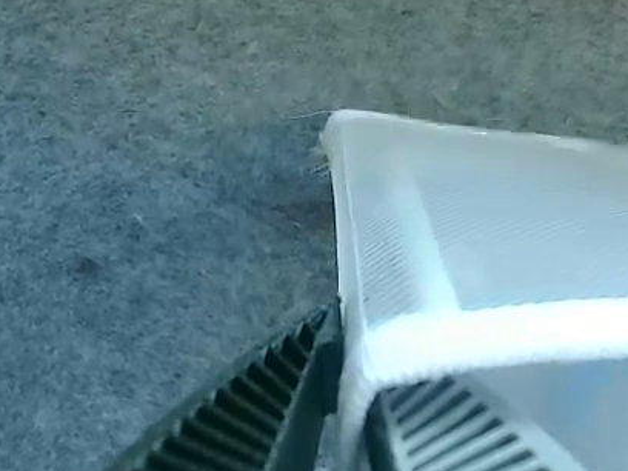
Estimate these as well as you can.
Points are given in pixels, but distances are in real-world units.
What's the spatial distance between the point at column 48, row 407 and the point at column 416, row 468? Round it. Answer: 21 centimetres
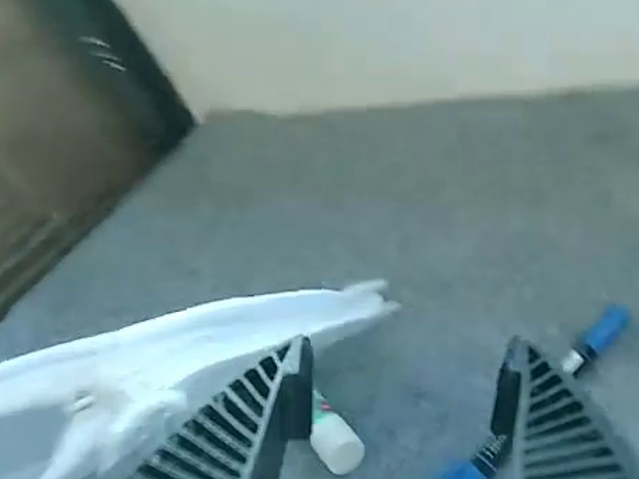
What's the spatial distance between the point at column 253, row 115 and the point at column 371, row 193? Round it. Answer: 29 centimetres
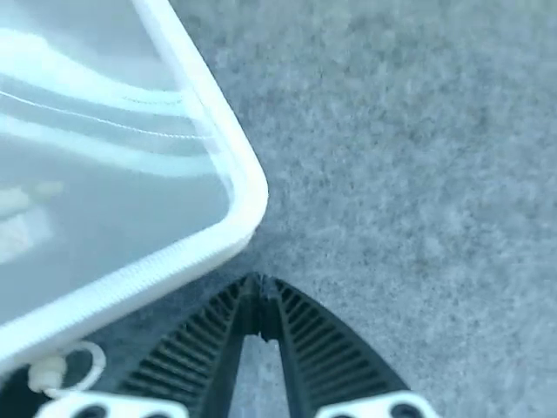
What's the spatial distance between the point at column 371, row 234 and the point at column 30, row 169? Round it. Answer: 16 centimetres
